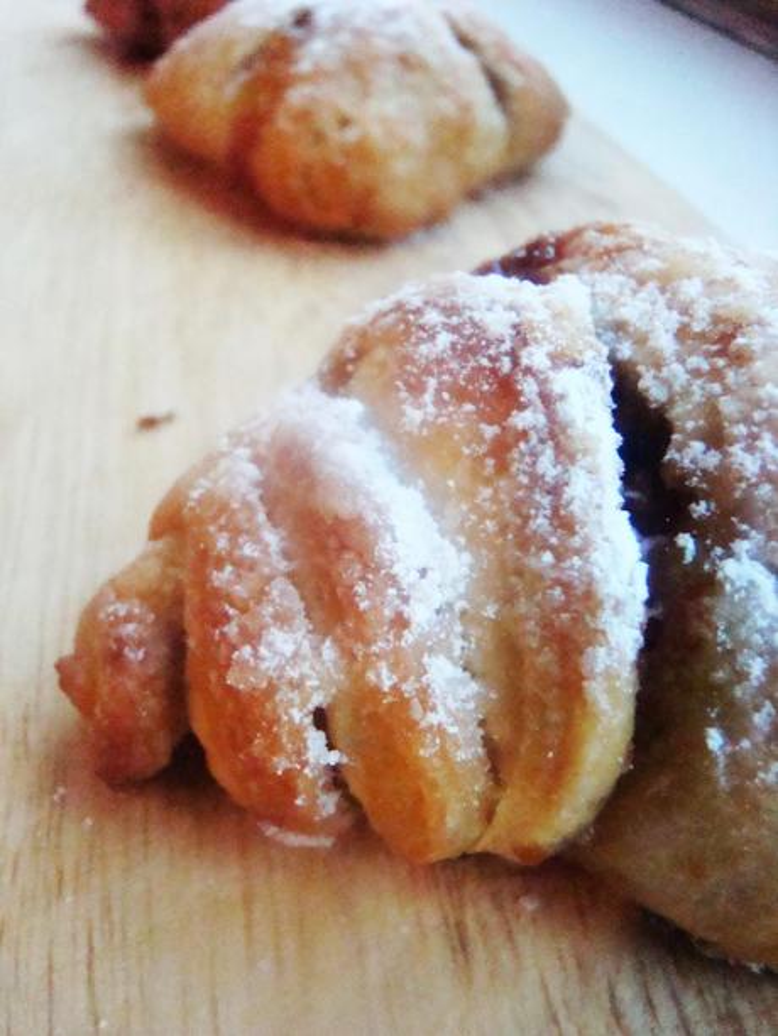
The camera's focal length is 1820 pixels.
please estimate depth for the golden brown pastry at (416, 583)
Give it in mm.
~154 mm

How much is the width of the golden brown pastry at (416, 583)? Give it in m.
~0.050 m

